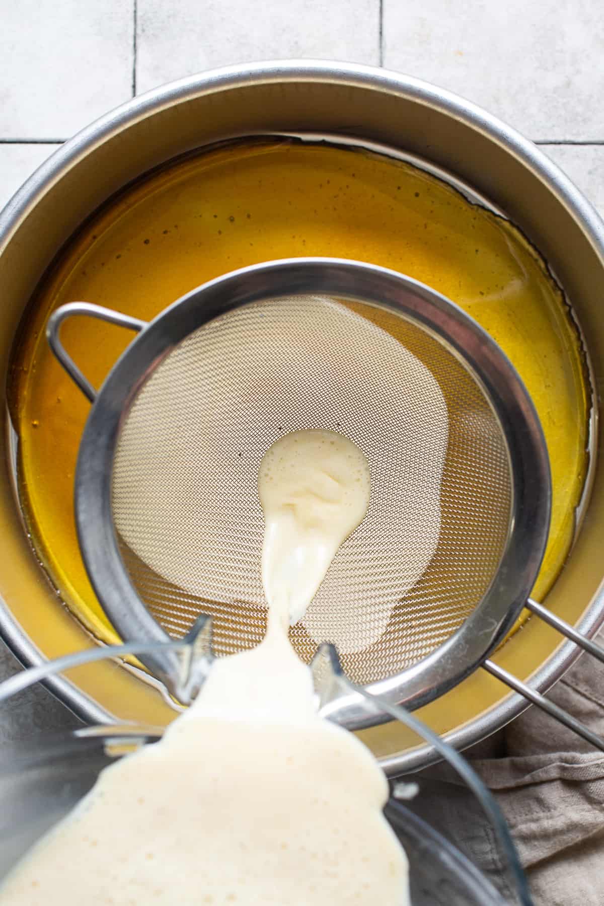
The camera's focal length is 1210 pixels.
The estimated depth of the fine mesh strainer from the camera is 424 mm.
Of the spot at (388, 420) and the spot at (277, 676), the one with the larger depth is the spot at (388, 420).
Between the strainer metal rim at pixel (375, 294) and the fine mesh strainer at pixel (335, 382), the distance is 47 mm.
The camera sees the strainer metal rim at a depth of 386 mm.
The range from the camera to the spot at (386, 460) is 428 mm.
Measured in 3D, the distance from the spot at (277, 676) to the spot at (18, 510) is 149 mm.
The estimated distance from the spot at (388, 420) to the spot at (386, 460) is 14 mm.
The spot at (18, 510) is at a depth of 463 mm.
